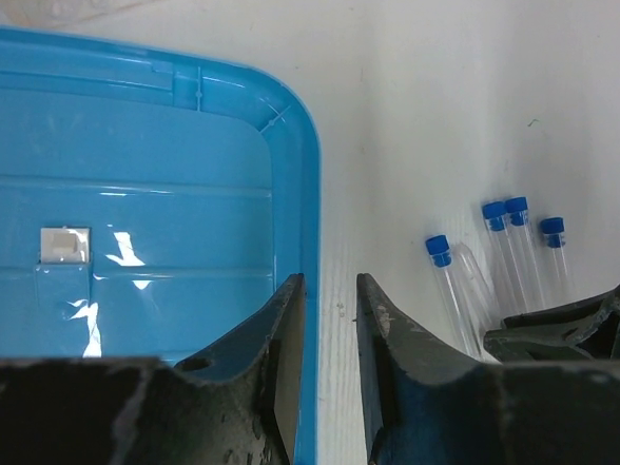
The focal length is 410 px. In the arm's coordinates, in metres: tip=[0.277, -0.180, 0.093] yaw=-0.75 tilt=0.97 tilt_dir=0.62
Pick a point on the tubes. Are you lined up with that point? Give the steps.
Tubes: pixel (509, 252)
Going straight down, the gripper lands at: (290, 273)
Gap right in the picture ≈ 0.143 m
Gap up in the picture ≈ 0.010 m
Picture right, in the arm's axes = (cos(yaw), sin(yaw)) = (cos(-0.75), sin(-0.75)) = (0.732, -0.682)
Picture up, in the arm's axes = (-sin(yaw), cos(yaw)) = (0.682, 0.732)
Move = gap right · picture right + gap up · picture up = 0.143 · (0.732, -0.682) + 0.010 · (0.682, 0.732) = (0.111, -0.090) m
New position = tip + move = (0.277, -0.180) + (0.111, -0.090) = (0.388, -0.270) m
Length of the move = √(0.111² + (-0.090)²) = 0.143 m
Lined up (within 0.02 m)? 0.143 ≥ 0.02, so no
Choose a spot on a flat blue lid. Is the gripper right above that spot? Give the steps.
Flat blue lid: pixel (150, 188)
Going straight down, the gripper lands at: (290, 273)
Gap right in the picture ≈ -0.070 m
Gap up in the picture ≈ 0.043 m
Picture right, in the arm's axes = (cos(yaw), sin(yaw)) = (cos(-0.75), sin(-0.75)) = (0.732, -0.682)
Picture up, in the arm's axes = (-sin(yaw), cos(yaw)) = (0.682, 0.732)
Move = gap right · picture right + gap up · picture up = -0.070 · (0.732, -0.682) + 0.043 · (0.682, 0.732) = (-0.022, 0.079) m
New position = tip + move = (0.277, -0.180) + (-0.022, 0.079) = (0.255, -0.101) m
Length of the move = √((-0.022)² + 0.079²) = 0.082 m
Lined up (within 0.02 m)? 0.082 ≥ 0.02, so no
